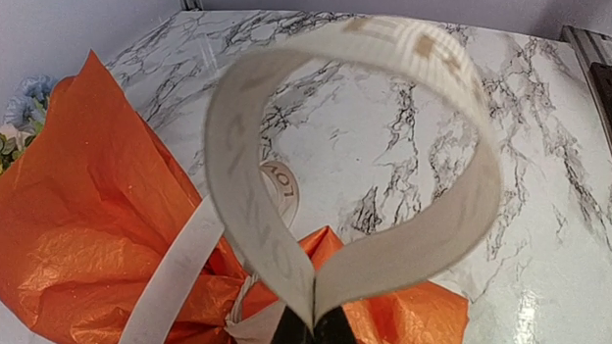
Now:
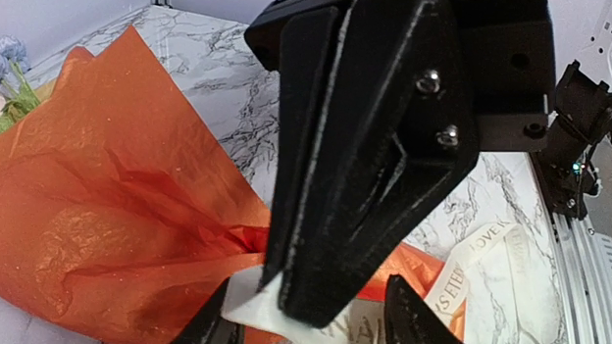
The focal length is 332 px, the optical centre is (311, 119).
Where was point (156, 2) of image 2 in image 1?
[186, 7]
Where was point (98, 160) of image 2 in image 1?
[83, 182]
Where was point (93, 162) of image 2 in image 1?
[79, 184]
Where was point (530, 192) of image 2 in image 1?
[604, 166]
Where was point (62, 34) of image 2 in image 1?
hidden
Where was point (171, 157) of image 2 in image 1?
[126, 175]
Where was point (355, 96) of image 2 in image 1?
moved
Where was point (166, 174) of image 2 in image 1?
[123, 193]
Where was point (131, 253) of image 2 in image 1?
[100, 270]
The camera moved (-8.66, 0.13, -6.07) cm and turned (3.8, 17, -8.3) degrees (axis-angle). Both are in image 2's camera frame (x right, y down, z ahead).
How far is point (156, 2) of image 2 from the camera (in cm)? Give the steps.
Match in image 1: (186, 7)
Lens distortion: too large to triangulate
Estimated depth: about 65.3 cm
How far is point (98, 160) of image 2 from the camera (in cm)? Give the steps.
Match in image 1: (83, 182)
Lens distortion: too large to triangulate
Estimated depth: about 21.6 cm
